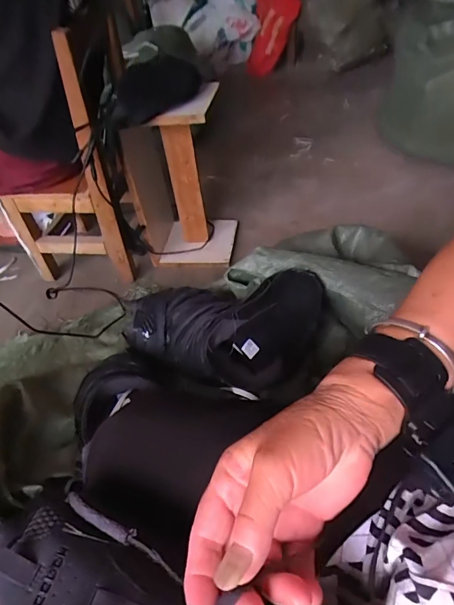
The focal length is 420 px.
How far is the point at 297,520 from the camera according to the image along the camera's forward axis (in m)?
0.26

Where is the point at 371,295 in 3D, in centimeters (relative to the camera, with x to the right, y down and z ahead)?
(21.5, -1.0, 62.0)

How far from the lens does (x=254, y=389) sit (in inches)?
27.38

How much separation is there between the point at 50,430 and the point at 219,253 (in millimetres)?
609

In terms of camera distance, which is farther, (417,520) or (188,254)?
(188,254)

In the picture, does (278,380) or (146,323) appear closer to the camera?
(278,380)

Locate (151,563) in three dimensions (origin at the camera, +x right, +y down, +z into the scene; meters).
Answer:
(-0.043, 0.149, 0.237)

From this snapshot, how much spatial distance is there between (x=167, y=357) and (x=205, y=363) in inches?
5.48

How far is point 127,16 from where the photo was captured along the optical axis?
7.226 feet

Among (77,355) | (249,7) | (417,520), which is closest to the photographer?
(417,520)

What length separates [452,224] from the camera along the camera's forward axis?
4.607 feet

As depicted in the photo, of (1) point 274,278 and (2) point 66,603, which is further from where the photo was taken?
(1) point 274,278

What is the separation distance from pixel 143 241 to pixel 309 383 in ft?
2.16

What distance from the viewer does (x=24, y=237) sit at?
41.15 inches

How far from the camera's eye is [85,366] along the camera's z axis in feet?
3.07

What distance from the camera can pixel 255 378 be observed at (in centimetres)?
72.9

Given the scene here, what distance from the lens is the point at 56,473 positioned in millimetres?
716

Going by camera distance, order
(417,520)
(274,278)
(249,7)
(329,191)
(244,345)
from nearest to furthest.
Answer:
(417,520) < (274,278) < (244,345) < (329,191) < (249,7)

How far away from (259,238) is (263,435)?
1164mm

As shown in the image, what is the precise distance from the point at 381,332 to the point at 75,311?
94.6cm

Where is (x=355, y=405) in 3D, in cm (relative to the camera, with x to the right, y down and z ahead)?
(7.4, 6.0, 24.0)

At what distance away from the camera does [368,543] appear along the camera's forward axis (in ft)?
0.90

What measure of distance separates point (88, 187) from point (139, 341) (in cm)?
38.3
